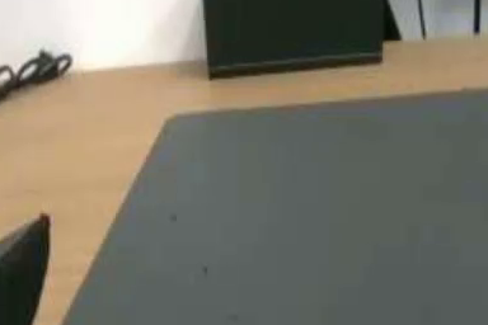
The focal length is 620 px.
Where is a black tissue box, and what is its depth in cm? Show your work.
Location: (282, 14)
Opposite edges: (205, 19), (382, 3)
Size in pixels = √((382 - 205)² + (19 - 3)²) = 178 px
Real size ≈ 19.9 cm
Depth = focal length × real size / size in pixels = 620 × 19.9 / 178 = 69.3 cm
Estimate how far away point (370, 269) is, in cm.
32.3
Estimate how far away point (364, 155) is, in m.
0.461
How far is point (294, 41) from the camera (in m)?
0.706
